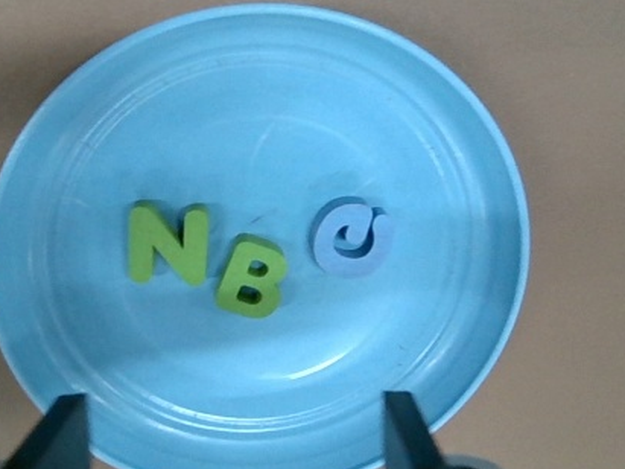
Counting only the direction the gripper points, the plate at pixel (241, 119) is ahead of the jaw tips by 6.0 centimetres.
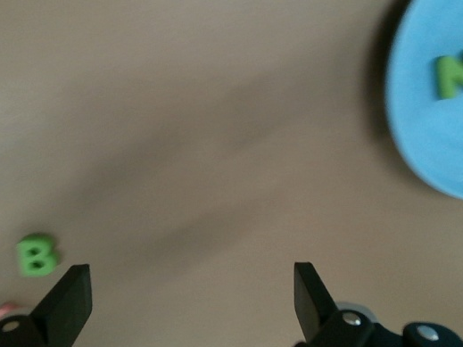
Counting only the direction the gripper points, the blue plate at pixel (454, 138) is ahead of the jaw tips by 10.2 centimetres.
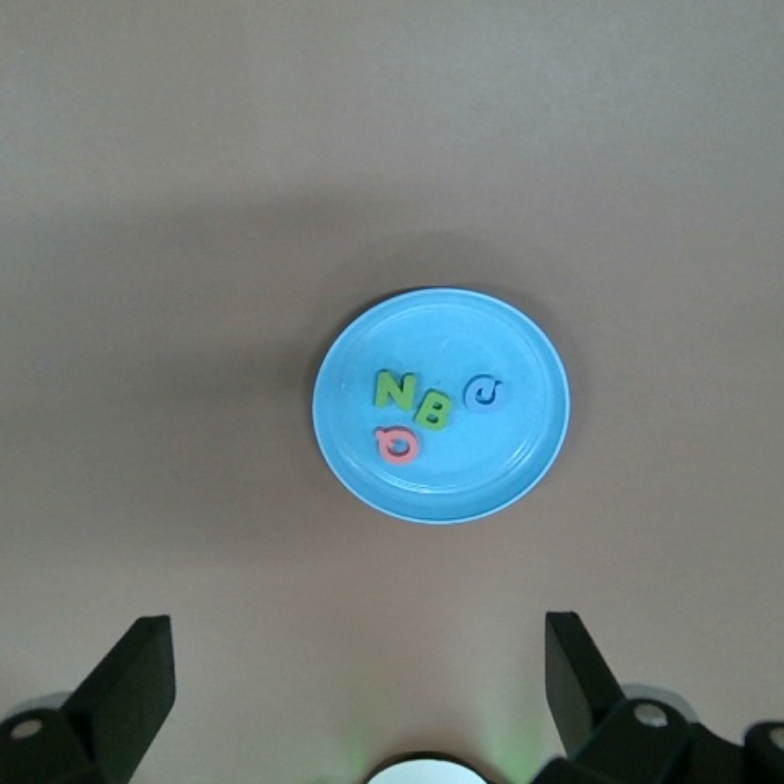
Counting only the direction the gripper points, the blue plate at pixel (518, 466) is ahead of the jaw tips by 35.2 centimetres.
